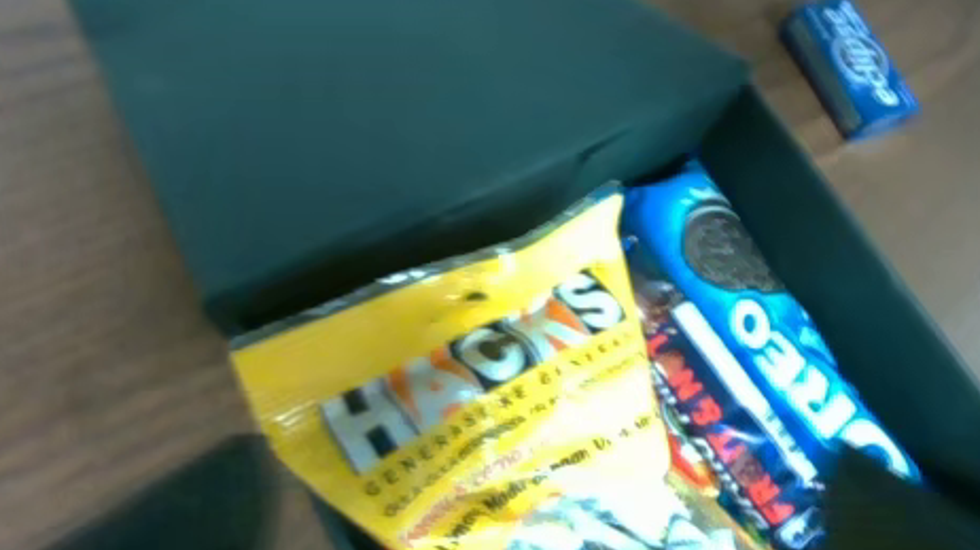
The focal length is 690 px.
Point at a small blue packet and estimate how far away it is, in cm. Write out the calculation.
Pixel: (851, 60)
Opposite edges: (806, 1), (886, 128)
Apparent span = √((886 − 806)² + (128 − 1)²) = 150 px
Physical span ≈ 8.0 cm
Distance = focal length × physical span / apparent span = 690 × 8.0 / 150 = 36.8 cm
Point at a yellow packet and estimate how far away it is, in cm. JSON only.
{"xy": [491, 421], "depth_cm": 17.7}
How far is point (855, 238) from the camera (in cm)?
24.1
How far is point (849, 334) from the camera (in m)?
0.259
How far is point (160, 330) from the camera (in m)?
0.246
